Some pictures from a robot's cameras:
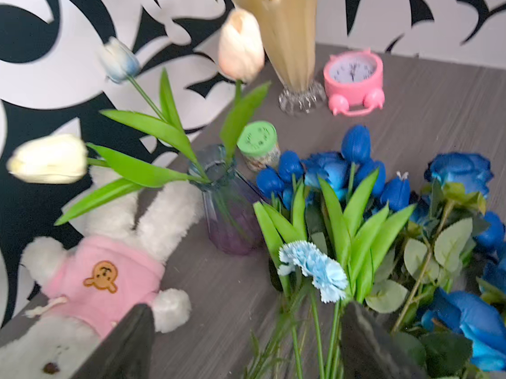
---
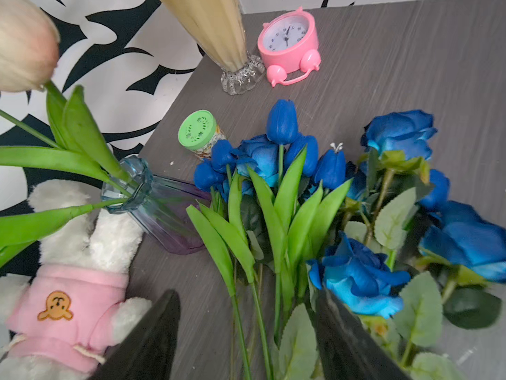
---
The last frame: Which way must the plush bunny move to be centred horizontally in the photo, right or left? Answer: Right.
